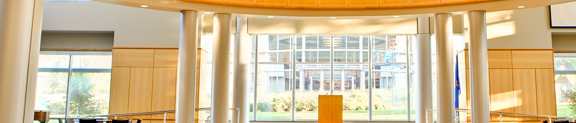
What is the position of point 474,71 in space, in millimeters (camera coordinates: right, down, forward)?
(3058, 164, 7975)

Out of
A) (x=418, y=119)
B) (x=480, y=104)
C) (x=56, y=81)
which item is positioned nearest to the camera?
(x=480, y=104)

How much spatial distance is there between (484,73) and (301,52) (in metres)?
7.92

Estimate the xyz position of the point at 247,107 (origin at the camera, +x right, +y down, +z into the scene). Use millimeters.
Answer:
(-988, 1133, 12499)

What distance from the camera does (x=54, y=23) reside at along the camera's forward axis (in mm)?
13636

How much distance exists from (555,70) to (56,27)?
44.2ft

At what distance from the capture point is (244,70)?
12.4m

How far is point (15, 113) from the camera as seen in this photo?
11.6ft

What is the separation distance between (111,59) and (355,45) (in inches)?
271

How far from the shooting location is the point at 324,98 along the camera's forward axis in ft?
37.0

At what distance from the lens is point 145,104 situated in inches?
507

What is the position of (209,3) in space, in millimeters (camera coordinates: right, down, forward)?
(-1327, -981, 8693)

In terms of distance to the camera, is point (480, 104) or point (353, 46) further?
point (353, 46)

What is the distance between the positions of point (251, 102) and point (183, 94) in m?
6.88

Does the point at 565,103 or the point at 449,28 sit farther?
the point at 565,103

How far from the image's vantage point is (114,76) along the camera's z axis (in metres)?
13.0

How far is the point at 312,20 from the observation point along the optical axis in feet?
41.2

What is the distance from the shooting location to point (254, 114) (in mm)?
15287

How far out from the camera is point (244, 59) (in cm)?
1236

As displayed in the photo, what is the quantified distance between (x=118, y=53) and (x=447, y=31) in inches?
331

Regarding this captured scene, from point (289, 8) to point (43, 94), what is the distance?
900 cm

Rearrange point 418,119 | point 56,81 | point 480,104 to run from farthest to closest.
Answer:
point 56,81 > point 418,119 > point 480,104

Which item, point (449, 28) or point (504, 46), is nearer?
point (449, 28)
